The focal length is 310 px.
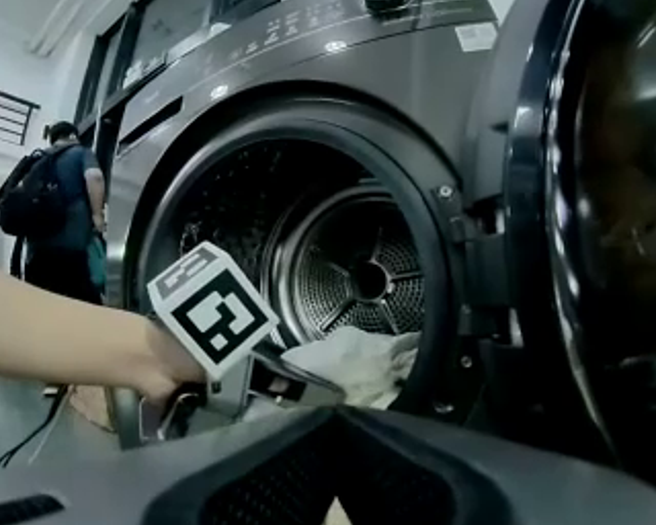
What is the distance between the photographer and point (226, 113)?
349 millimetres

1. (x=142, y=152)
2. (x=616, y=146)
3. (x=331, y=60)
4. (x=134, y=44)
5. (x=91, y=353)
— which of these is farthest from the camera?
(x=134, y=44)

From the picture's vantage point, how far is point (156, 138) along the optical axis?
1.278ft

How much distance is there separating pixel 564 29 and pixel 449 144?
12.9 centimetres

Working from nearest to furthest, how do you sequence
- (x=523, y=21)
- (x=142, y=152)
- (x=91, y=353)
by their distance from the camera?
1. (x=523, y=21)
2. (x=91, y=353)
3. (x=142, y=152)

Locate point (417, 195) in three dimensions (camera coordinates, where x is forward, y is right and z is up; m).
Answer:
(0.258, 0.077, 0.058)

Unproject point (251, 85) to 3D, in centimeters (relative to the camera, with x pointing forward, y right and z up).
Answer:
(31.7, -8.9, 20.2)

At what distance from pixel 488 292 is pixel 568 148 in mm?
95

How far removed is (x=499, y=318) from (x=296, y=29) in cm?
36.0

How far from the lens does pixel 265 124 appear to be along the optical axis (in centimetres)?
33.2

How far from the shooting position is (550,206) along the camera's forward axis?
0.131m

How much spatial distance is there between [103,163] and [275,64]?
3.534m

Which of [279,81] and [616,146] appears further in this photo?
[279,81]

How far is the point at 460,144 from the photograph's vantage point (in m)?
0.235

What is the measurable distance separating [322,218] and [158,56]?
2.846 meters

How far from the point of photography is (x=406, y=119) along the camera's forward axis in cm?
25.5

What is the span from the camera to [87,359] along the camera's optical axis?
19.1cm

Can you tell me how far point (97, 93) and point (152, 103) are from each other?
15.045ft

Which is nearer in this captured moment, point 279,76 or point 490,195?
point 490,195

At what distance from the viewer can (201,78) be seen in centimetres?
35.9

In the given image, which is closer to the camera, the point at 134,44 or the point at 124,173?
the point at 124,173

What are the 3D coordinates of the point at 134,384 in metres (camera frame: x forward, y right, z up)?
(0.215, -0.154, -0.097)

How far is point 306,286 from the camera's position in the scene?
0.823m
